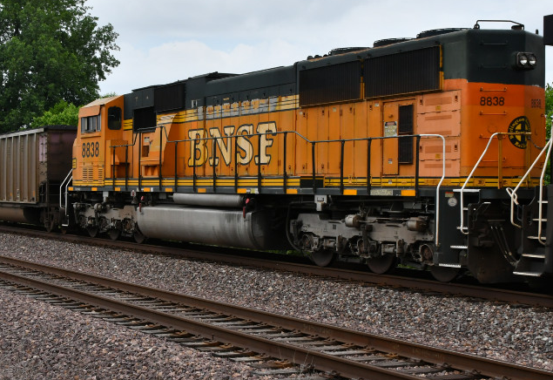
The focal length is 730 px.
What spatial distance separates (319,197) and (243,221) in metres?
2.25

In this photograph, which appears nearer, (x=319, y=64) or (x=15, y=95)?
(x=319, y=64)

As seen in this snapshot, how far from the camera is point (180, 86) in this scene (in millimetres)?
16573

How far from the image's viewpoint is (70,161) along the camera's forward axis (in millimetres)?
22227

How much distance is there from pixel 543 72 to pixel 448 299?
395cm

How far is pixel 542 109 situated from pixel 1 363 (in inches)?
331

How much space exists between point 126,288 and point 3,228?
46.6 feet

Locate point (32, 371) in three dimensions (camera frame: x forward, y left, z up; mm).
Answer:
(7071, 2394, -1785)

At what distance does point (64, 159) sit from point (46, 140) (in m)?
0.76

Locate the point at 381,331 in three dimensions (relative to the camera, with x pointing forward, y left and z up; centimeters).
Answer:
(851, -120, -162)

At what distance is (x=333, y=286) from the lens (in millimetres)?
10890

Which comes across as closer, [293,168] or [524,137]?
[524,137]

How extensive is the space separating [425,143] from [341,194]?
5.20 feet

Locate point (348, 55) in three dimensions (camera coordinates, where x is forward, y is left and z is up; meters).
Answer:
(12.44, -1.21, 2.26)

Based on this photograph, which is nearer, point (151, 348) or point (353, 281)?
point (151, 348)

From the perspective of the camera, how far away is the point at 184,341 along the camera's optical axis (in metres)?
7.81

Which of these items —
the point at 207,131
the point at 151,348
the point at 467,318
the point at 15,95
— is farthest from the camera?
the point at 15,95

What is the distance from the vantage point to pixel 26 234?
21052 mm

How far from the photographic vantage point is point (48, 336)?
8.01m

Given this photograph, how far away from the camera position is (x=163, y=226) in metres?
16.3

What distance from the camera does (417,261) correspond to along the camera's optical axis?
11013 millimetres

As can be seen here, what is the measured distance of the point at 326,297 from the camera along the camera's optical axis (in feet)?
33.5

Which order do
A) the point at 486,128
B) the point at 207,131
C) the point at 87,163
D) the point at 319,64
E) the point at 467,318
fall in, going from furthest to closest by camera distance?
1. the point at 87,163
2. the point at 207,131
3. the point at 319,64
4. the point at 486,128
5. the point at 467,318
